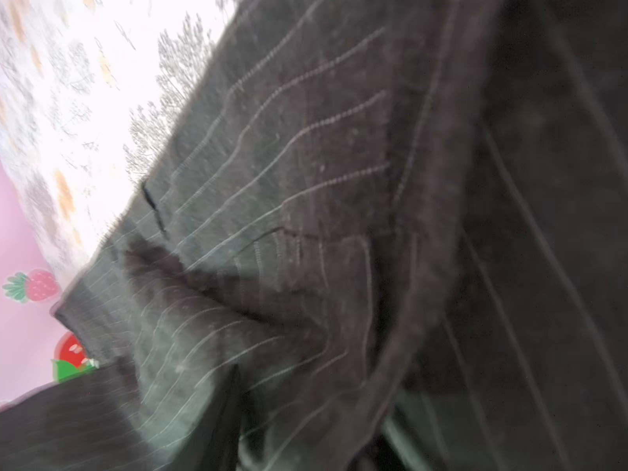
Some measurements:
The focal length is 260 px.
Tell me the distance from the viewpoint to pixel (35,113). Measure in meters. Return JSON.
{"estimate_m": 0.246}
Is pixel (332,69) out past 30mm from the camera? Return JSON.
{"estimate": true}
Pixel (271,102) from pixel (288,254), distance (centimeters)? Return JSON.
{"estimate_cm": 4.7}
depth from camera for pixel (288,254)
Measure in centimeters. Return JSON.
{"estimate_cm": 9.5}
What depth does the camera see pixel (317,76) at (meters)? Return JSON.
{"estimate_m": 0.067}
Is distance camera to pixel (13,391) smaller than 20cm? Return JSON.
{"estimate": false}
